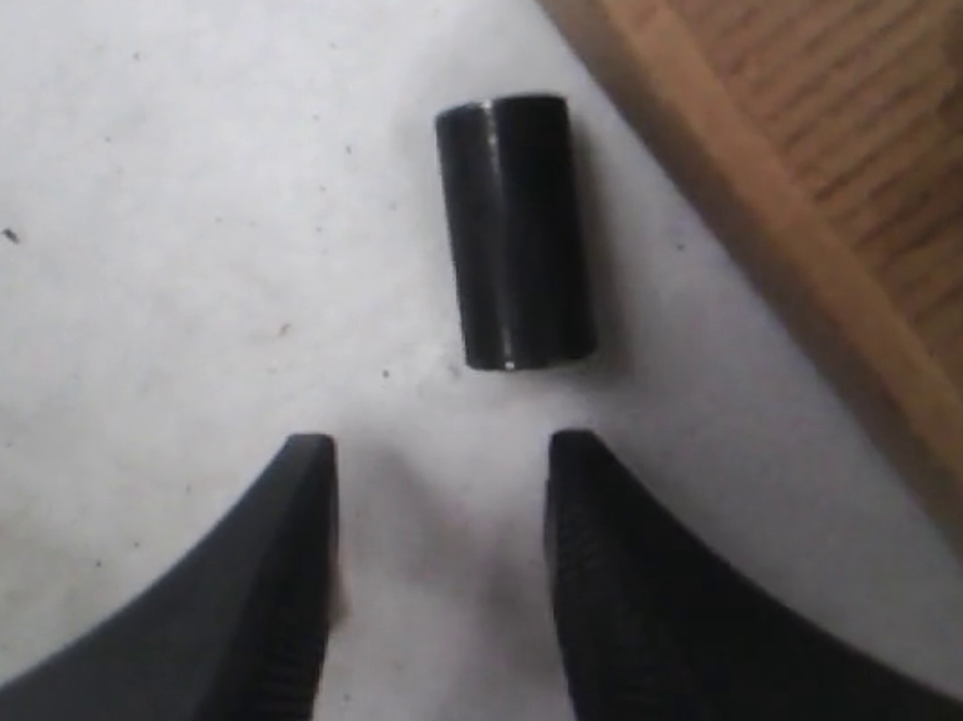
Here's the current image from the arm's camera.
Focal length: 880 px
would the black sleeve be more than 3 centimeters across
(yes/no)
No.
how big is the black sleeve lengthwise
Approximately 3.4 centimeters.
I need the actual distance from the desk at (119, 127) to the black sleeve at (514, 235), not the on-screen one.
Approximately 6.1 centimeters.
